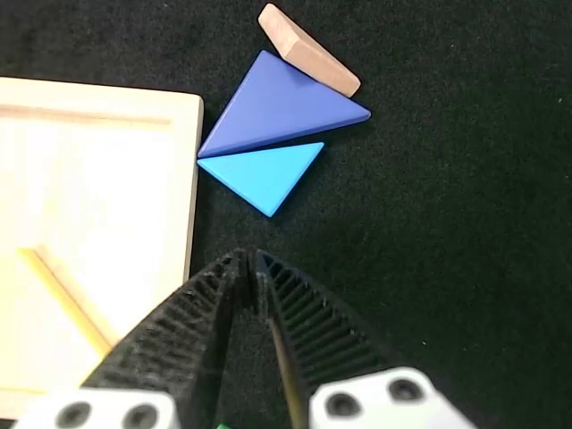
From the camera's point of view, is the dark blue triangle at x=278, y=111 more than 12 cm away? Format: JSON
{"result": true}

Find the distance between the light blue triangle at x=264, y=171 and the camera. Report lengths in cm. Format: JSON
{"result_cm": 15.5}

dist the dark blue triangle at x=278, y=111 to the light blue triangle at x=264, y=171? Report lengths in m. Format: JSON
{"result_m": 0.024}

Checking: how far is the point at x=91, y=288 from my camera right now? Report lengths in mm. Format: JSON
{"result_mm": 154}

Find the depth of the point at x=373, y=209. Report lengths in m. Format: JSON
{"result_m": 0.162}

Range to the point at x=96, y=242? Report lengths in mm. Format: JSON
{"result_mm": 155}

